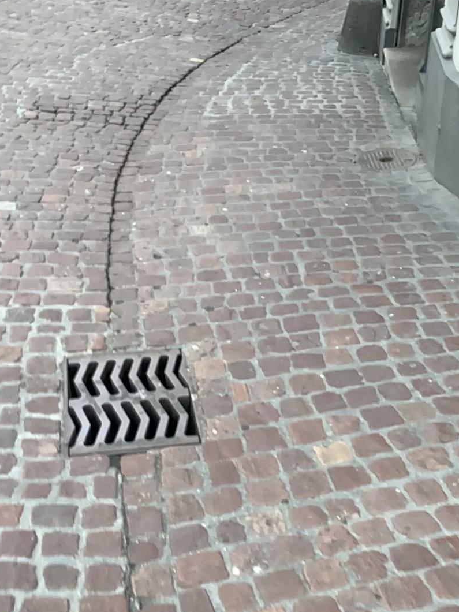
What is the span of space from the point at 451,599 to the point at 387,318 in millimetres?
1236

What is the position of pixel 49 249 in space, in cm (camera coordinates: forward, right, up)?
(351, -68, 22)

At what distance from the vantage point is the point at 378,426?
8.18 feet

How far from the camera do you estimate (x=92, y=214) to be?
3.81 m

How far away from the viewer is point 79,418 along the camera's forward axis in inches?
101

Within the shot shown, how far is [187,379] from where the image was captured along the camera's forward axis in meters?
2.76

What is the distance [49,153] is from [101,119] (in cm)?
58

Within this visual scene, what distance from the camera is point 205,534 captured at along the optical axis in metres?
2.14

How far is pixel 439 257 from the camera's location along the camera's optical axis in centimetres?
341

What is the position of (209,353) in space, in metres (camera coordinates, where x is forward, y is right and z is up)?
(2.88, -0.06, -0.15)

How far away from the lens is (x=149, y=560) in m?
2.06

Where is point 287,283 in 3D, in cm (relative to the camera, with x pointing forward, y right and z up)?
(325, 20, 8)

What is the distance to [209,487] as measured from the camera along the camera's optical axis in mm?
2299

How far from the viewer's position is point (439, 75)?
4.08 metres

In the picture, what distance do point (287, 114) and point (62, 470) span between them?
10.1ft
